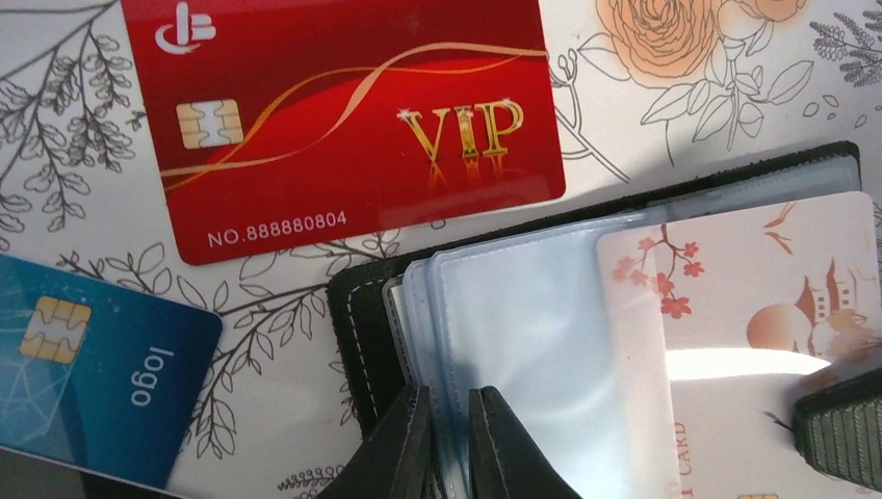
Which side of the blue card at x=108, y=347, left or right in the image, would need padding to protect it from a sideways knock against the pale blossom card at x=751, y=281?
right

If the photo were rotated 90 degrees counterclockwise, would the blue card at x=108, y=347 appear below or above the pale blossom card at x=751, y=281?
below

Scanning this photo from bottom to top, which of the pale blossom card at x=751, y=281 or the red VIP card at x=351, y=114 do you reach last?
the red VIP card

